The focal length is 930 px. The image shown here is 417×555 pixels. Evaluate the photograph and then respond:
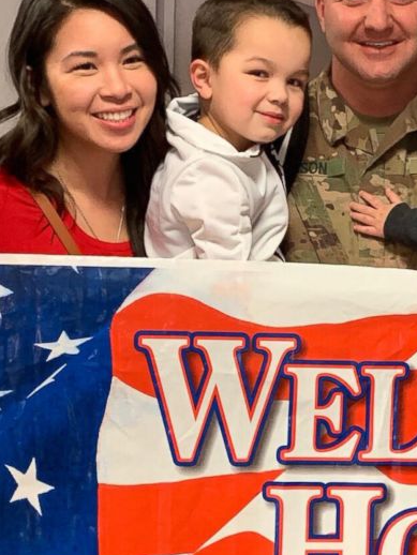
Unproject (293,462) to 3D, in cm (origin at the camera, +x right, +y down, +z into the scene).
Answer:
(11, 25, 124)

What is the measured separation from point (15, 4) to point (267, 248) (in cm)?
80

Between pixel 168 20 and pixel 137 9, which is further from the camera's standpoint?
pixel 168 20

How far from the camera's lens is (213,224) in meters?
1.32

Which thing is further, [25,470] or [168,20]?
[168,20]

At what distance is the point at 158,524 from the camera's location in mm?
1239

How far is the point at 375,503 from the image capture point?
1.25 m

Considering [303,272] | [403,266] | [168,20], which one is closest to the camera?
[303,272]

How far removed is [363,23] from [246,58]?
0.23 metres

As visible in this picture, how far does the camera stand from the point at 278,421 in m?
1.23

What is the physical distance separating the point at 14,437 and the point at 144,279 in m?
0.27

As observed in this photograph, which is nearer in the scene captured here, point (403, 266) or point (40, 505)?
point (40, 505)

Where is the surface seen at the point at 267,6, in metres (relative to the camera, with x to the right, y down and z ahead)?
(0.09, -0.40, 1.39)

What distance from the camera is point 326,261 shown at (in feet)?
4.87

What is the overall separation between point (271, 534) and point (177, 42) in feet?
3.40

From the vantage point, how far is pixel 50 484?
123 cm

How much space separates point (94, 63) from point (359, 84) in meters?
0.46

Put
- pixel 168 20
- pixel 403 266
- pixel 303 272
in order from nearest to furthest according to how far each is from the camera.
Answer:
pixel 303 272 → pixel 403 266 → pixel 168 20

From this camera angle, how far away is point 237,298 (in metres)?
1.22

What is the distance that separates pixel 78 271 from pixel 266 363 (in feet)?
0.89

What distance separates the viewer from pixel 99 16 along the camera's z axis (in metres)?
1.34

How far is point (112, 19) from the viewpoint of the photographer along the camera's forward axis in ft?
4.40

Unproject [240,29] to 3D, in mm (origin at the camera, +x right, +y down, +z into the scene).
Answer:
(49, -367, 1387)
